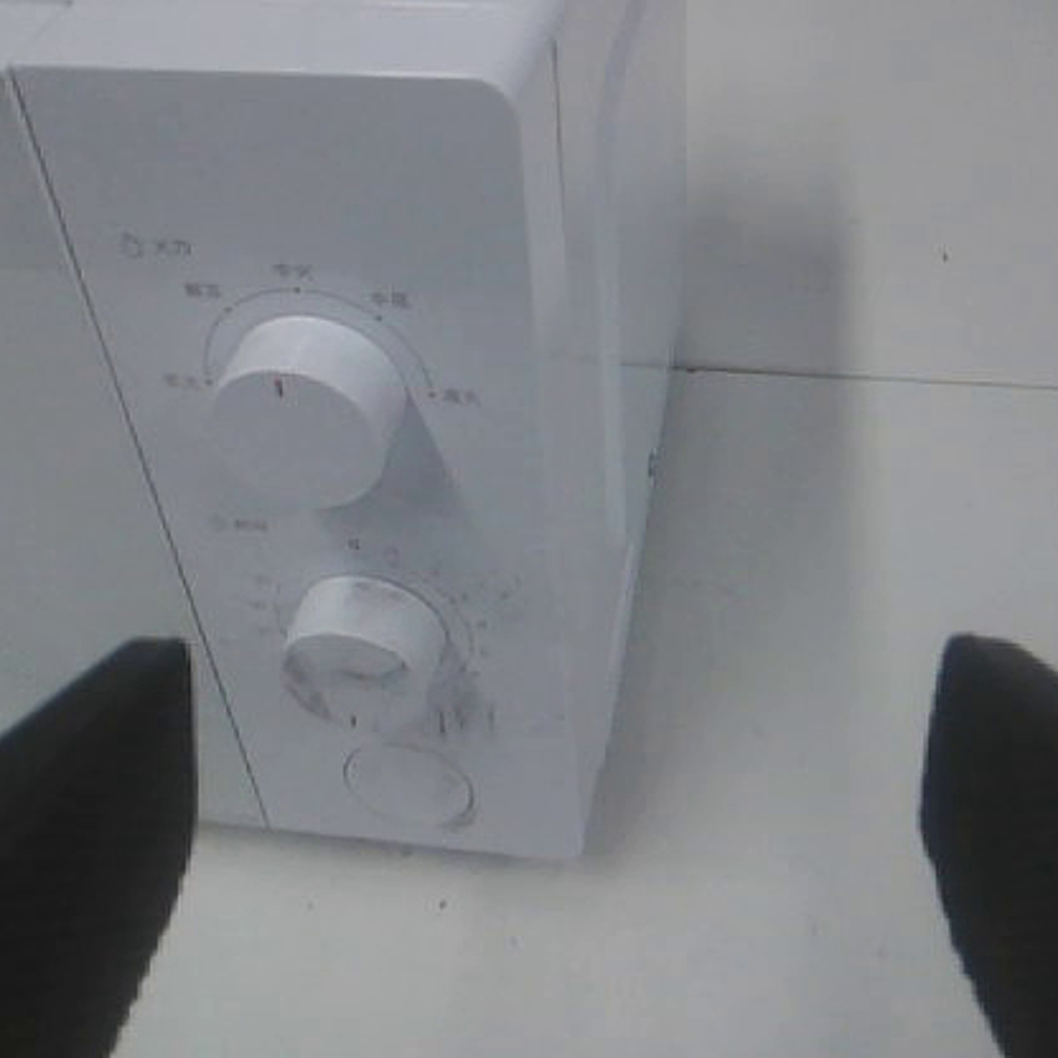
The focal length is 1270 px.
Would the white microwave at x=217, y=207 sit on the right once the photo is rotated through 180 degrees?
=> yes
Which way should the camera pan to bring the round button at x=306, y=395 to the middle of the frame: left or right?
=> left
